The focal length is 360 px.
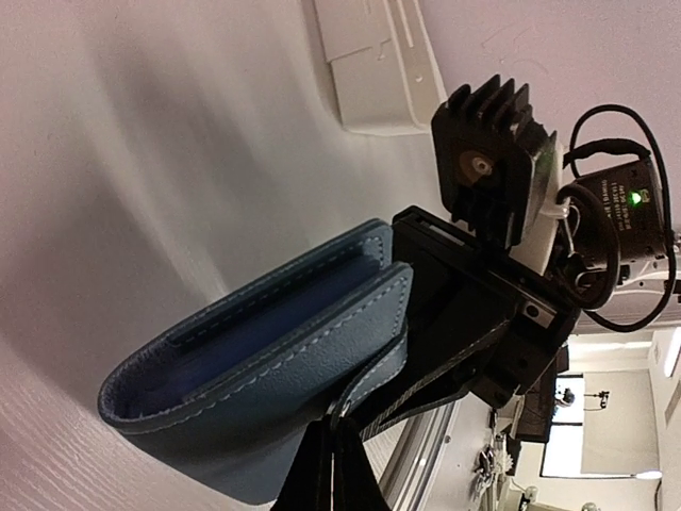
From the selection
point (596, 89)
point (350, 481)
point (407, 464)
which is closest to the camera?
point (350, 481)

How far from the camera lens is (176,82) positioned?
0.154 m

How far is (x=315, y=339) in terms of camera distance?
0.071 m

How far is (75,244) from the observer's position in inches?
4.49

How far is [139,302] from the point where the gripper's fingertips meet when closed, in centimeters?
9.5

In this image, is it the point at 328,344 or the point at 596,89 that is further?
the point at 596,89

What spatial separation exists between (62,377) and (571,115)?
2.408 feet

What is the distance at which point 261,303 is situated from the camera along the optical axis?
0.072 m

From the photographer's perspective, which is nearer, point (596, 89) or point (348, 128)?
point (348, 128)

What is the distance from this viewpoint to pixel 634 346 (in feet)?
12.125

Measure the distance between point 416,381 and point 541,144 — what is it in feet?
0.290

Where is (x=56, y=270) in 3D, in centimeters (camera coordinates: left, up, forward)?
(10.1, -0.8, 10.7)

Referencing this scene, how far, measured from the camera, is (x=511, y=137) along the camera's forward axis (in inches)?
3.38

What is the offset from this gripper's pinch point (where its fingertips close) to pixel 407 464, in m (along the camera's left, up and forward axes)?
(-0.080, -0.172, 0.235)

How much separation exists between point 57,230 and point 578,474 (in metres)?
5.391

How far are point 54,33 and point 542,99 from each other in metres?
0.678

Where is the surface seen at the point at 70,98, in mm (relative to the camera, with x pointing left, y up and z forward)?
(104, 60, 111)

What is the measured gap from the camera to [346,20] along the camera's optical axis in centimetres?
24.2

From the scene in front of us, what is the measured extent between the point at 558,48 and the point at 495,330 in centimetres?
60.7

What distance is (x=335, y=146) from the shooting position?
268 millimetres

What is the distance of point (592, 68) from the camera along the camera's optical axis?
0.459 m

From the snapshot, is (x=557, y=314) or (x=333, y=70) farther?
(x=333, y=70)

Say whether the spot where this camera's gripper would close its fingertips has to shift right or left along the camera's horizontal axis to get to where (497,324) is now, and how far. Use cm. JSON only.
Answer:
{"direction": "right", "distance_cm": 6.5}

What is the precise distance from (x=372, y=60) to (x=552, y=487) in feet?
17.151

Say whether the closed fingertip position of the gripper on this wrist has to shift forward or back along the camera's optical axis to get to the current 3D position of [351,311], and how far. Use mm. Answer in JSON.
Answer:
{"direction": "back", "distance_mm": 17}

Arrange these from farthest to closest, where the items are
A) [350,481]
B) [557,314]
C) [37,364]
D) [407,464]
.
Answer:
[407,464] → [557,314] → [37,364] → [350,481]

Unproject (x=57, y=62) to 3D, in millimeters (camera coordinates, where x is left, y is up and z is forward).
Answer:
(110, 75, 104)
